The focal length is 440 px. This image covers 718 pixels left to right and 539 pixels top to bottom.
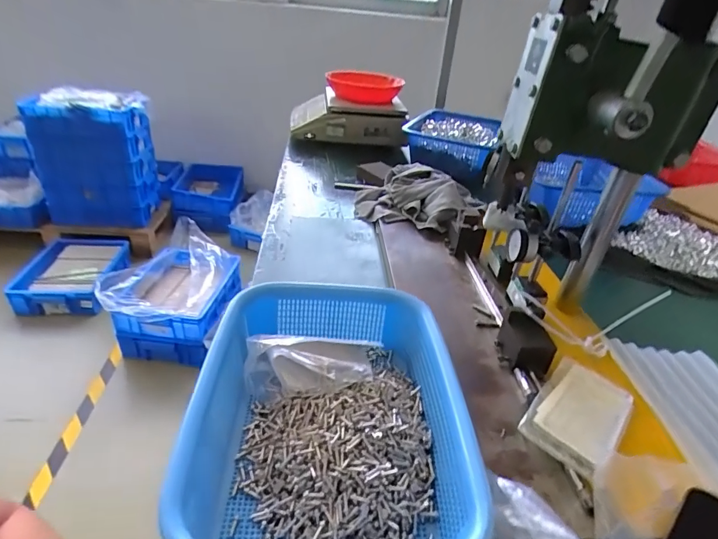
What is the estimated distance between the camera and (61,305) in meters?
1.690

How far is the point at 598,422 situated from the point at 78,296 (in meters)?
1.797

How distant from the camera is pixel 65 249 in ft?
6.708

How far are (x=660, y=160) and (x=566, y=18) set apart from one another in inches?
7.28

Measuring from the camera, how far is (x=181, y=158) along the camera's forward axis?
2.616m

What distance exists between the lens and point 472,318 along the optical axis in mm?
544

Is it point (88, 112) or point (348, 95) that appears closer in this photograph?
point (348, 95)

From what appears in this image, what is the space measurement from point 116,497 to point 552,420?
59.26 inches

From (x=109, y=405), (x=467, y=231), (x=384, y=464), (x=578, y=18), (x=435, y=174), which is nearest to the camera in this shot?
(x=384, y=464)

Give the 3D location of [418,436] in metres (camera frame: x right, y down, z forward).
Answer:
(0.051, 0.143, 0.379)

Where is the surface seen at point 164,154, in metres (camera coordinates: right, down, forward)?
(-1.156, -0.683, 2.627)

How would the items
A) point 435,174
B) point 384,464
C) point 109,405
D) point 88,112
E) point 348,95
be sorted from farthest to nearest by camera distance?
point 88,112, point 109,405, point 348,95, point 435,174, point 384,464

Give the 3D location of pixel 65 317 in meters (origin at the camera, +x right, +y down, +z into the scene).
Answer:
(-1.145, 0.188, 1.728)

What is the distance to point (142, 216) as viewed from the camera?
2.147m

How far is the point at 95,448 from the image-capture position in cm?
144.2

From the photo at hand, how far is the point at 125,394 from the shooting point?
149.7 centimetres

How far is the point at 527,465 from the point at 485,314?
0.212m

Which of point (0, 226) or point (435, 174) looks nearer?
point (435, 174)

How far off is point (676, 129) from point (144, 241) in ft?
6.696

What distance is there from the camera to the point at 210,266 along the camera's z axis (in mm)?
1599

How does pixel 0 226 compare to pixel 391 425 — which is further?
pixel 0 226

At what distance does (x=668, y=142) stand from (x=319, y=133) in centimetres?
84.0

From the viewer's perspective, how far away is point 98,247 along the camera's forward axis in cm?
200.1
